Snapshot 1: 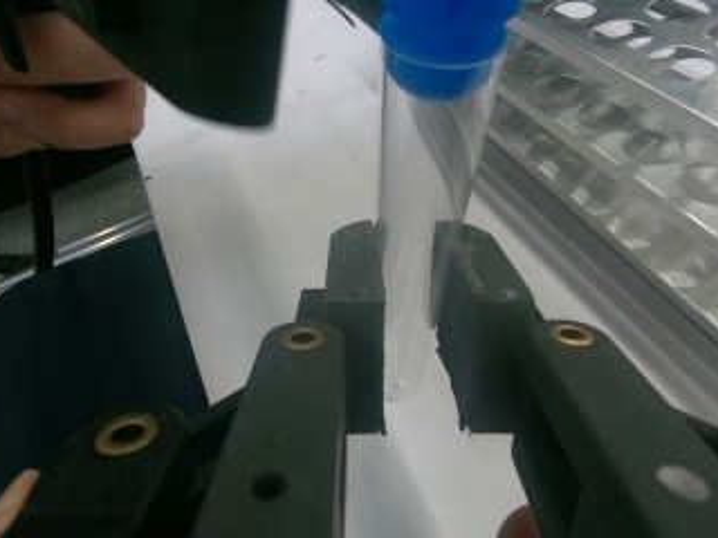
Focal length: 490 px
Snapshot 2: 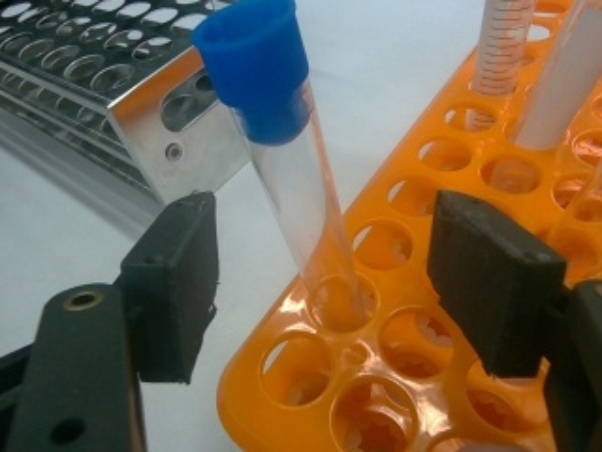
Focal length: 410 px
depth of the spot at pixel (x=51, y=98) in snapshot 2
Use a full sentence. The spot at pixel (x=51, y=98) in snapshot 2 has a depth from the camera of 21.0 cm.
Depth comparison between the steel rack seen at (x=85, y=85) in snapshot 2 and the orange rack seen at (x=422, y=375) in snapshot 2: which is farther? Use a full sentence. From the camera's viewpoint, the farther of the steel rack seen at (x=85, y=85) in snapshot 2 and the orange rack seen at (x=422, y=375) in snapshot 2 is the steel rack.
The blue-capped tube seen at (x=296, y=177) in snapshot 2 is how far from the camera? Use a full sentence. The range from the camera to the blue-capped tube seen at (x=296, y=177) in snapshot 2 is 7.9 cm.
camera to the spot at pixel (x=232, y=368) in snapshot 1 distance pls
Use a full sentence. The camera sees the spot at pixel (x=232, y=368) in snapshot 1 at a depth of 18.7 cm.
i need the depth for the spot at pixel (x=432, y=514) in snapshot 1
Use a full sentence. From the lens, the spot at pixel (x=432, y=514) in snapshot 1 is about 14.4 cm away.
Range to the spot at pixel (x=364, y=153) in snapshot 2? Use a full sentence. The distance between the camera and the spot at pixel (x=364, y=153) in snapshot 2 comes out to 22.4 cm.
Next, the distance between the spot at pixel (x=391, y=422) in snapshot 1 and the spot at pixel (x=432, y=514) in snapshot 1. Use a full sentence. The spot at pixel (x=391, y=422) in snapshot 1 and the spot at pixel (x=432, y=514) in snapshot 1 are 3.1 cm apart.
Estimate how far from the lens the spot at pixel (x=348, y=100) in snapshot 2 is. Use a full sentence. By my estimate, the spot at pixel (x=348, y=100) in snapshot 2 is 25.7 cm from the camera.
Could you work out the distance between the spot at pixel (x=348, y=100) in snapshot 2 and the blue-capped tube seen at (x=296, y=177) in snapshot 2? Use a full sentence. Taking depth into account, the spot at pixel (x=348, y=100) in snapshot 2 and the blue-capped tube seen at (x=296, y=177) in snapshot 2 are 19.3 cm apart.
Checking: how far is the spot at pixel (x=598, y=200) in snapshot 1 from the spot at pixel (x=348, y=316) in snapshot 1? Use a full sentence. The segment joining the spot at pixel (x=598, y=200) in snapshot 1 and the spot at pixel (x=348, y=316) in snapshot 1 has a length of 14.3 cm.
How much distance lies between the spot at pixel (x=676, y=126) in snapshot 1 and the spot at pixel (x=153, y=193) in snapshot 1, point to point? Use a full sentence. From the spot at pixel (x=676, y=126) in snapshot 1 to the spot at pixel (x=153, y=193) in snapshot 1 it is 23.7 cm.
